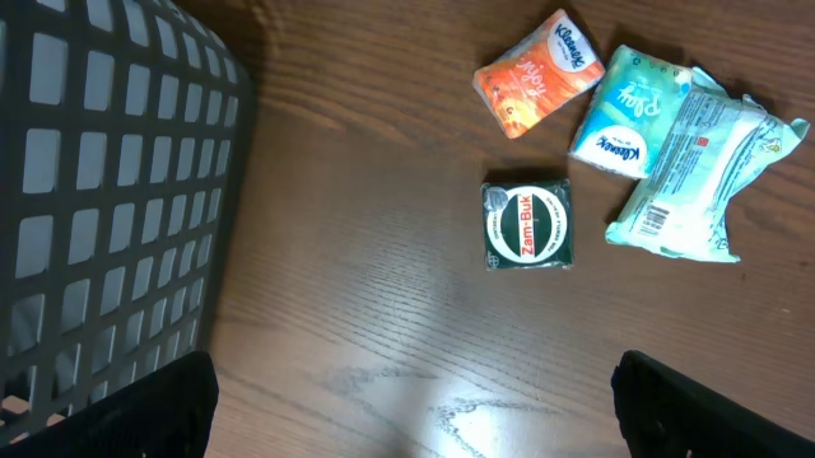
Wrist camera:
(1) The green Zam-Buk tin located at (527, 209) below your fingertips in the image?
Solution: no
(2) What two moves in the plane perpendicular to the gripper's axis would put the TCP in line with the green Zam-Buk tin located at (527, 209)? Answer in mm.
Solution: 82 right, then 44 down
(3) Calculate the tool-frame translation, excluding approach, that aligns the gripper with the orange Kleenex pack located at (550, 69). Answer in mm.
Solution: 91 right, then 48 up
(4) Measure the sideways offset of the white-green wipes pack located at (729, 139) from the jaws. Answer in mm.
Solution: 196 right
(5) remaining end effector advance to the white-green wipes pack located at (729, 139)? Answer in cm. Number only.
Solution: 18.1
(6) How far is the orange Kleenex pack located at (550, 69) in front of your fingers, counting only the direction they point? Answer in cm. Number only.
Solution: 21.6
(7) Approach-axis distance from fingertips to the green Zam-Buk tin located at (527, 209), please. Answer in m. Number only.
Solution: 0.199
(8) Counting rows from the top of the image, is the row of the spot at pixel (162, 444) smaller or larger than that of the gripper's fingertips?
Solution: larger
